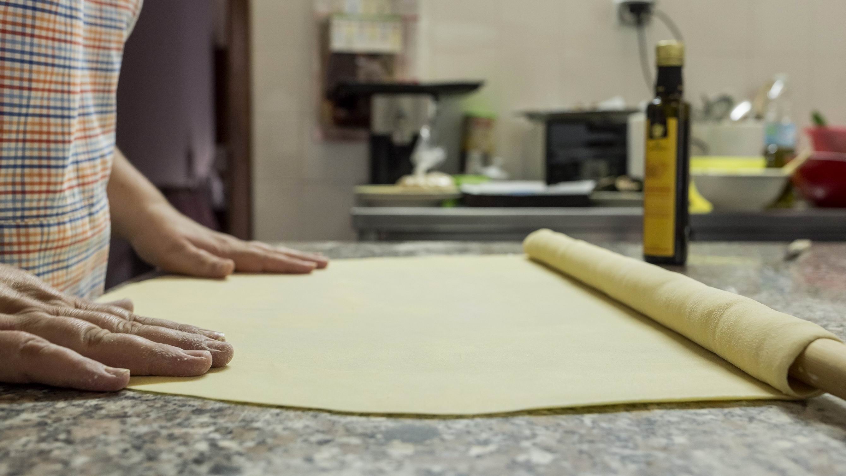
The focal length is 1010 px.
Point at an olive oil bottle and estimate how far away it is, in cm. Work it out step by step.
Position in the image: (666, 162)
Edges: (665, 264), (670, 40)
Size in the image = √((670 - 665)² + (264 - 40)²) = 224 px
Actual size ≈ 25.7 cm
Distance from the camera = focal length · actual size / size in the image = 1010 · 25.7 / 224 = 115.9 cm
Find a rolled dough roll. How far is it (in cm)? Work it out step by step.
Position in the image: (689, 308)
Edges: (526, 238), (815, 392)
Size in the image = √((815 - 526)² + (392 - 238)²) = 327 px
Actual size ≈ 26.6 cm
Distance from the camera = focal length · actual size / size in the image = 1010 · 26.6 / 327 = 82.2 cm
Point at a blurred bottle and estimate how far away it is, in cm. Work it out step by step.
Position in the image: (779, 133)
Edges: (777, 75), (783, 207)
Size in the image = √((783 - 777)² + (207 - 75)²) = 132 px
Actual size ≈ 30.4 cm
Distance from the camera = focal length · actual size / size in the image = 1010 · 30.4 / 132 = 232.6 cm
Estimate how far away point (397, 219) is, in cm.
182.9
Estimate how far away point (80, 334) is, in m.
0.774
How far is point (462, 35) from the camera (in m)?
2.556
